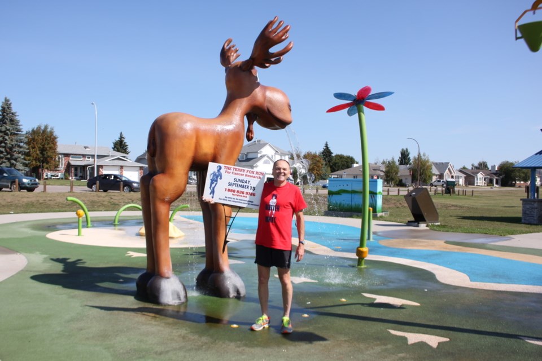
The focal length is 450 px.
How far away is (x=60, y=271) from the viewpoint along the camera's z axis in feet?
22.4

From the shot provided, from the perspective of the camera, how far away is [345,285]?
6250 millimetres

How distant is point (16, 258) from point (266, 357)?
5.99 metres

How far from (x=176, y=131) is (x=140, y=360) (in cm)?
247

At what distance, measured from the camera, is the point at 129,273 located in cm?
683

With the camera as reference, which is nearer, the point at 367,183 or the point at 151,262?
the point at 151,262

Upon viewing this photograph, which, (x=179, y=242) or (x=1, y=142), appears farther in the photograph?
(x=1, y=142)

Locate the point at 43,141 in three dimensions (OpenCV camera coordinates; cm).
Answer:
(-2758, -468, 5406)

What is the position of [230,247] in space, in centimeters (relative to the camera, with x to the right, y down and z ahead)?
(-89, 146, 973)

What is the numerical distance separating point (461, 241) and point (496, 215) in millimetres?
10726

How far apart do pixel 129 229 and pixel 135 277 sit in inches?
226

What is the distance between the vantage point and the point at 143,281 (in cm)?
534

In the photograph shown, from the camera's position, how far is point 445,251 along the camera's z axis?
31.4ft

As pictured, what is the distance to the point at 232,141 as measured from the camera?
212 inches

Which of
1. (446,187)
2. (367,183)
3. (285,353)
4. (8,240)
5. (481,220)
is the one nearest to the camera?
(285,353)

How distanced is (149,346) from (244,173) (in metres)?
1.98

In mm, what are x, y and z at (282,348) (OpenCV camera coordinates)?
(99, 1441, 3818)

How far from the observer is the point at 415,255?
9.08 metres

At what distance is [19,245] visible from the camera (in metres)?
9.19

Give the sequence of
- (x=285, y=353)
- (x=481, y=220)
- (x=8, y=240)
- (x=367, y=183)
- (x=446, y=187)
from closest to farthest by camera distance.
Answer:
(x=285, y=353), (x=367, y=183), (x=8, y=240), (x=481, y=220), (x=446, y=187)

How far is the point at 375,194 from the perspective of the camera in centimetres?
1870

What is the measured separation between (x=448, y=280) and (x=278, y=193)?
3801 mm

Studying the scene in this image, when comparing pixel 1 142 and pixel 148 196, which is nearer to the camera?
pixel 148 196
